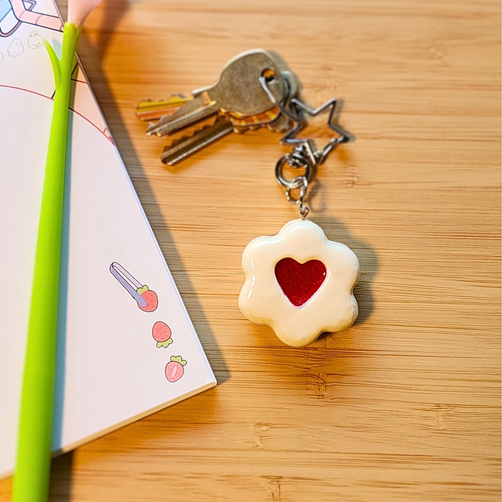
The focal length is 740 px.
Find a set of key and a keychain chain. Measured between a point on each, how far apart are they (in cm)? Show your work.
Set of key: at (223, 106), depth: about 27.0 cm
Keychain chain: at (301, 147), depth: about 26.7 cm
Difference across the image: about 3.2 cm
Depth difference = 27.0 - 26.7 = 0.3 cm
Total distance = sqrt(difference across the image^2 + depth difference^2) = sqrt(3.2^2 + 0.3^2) = 3.2 cm
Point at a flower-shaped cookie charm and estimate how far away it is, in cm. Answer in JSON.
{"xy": [299, 283], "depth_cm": 24.1}
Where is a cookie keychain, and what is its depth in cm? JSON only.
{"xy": [301, 247], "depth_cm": 24.0}
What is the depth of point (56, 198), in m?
0.242
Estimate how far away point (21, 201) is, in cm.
24.2
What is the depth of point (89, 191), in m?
0.248
